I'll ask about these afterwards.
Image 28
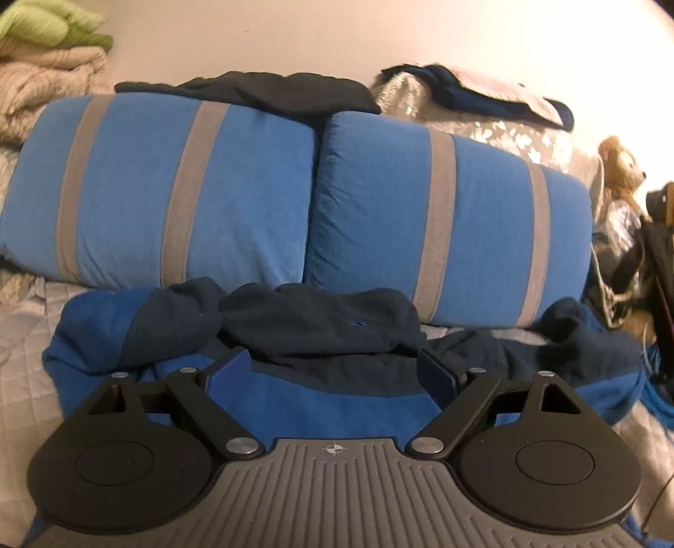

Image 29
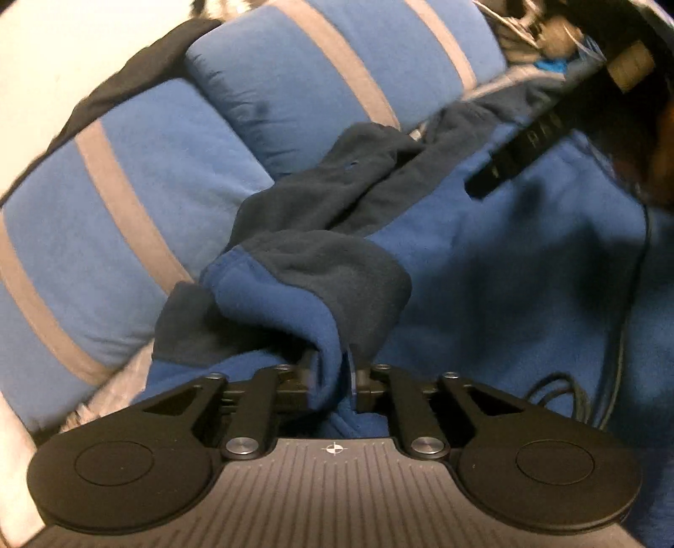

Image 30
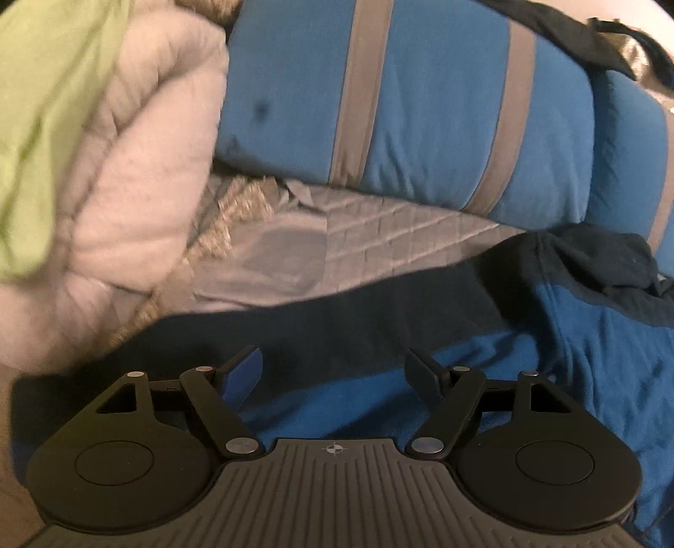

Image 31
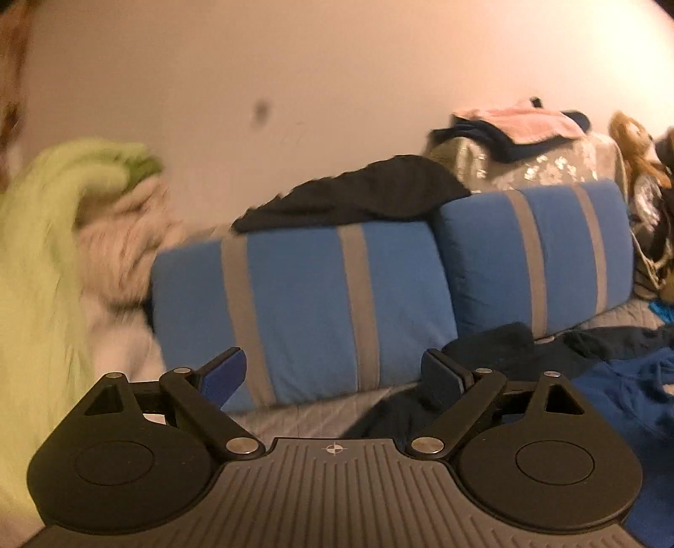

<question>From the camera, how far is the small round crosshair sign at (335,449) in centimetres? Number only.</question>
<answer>5.8</answer>
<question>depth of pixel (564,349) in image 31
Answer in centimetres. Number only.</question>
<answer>46.9</answer>
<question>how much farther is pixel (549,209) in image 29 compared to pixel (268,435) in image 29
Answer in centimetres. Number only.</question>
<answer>14.4</answer>
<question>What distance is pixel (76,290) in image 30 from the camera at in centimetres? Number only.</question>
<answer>18.5</answer>
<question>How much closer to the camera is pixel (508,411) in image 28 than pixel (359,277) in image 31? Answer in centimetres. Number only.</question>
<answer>43.3</answer>
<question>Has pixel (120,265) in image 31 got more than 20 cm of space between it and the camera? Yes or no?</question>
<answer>Yes</answer>
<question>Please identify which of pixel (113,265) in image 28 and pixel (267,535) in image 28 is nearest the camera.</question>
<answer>pixel (267,535) in image 28</answer>
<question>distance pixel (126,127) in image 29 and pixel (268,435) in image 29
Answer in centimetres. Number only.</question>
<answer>42.9</answer>
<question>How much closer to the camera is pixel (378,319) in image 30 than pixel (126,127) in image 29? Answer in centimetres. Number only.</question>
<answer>4.2</answer>
